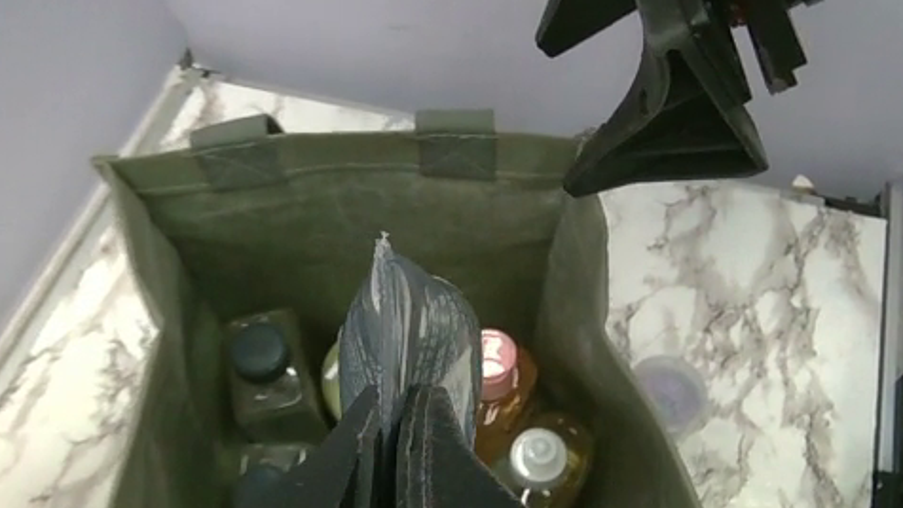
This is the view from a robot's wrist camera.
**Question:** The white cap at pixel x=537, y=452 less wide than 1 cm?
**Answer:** No.

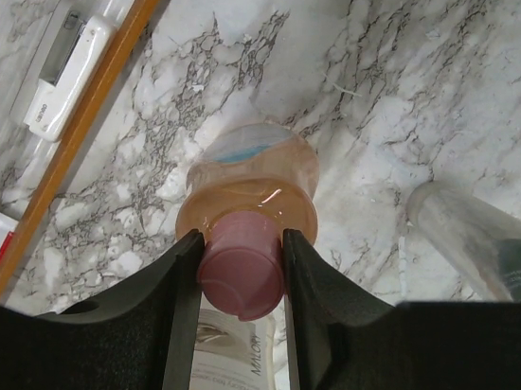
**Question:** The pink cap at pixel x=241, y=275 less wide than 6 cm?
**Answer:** Yes.

